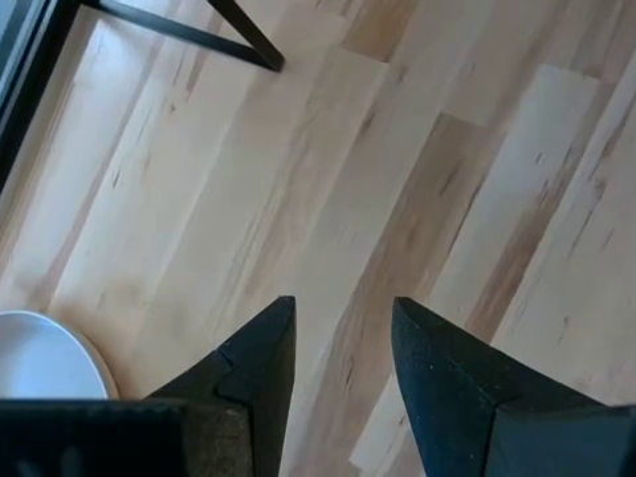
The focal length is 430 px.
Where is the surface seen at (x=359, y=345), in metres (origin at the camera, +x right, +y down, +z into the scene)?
(0.027, 0.070, 0.281)

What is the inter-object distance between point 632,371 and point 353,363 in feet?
0.52

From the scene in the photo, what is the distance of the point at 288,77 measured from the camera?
1.020 feet

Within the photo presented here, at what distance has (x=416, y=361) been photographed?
3.40 inches

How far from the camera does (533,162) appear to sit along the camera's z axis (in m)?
0.26

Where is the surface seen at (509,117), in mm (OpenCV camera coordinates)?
(119, -76, 269)

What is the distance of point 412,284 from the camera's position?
10.86 inches

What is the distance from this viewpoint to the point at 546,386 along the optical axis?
0.06 metres

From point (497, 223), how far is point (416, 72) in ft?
0.37

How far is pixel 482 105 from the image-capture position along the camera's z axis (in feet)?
0.90

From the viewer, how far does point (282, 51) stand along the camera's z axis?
31.3cm

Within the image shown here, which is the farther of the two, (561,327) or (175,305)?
(175,305)

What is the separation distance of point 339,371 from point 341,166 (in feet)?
0.45

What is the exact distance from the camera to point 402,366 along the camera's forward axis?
95 millimetres

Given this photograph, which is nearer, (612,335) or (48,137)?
(612,335)

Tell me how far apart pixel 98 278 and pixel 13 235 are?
0.326ft

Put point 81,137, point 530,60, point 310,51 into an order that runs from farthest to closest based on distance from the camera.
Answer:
point 81,137 > point 310,51 > point 530,60

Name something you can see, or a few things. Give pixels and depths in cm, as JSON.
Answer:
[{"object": "cream plate", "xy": [16, 361], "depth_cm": 35.3}]
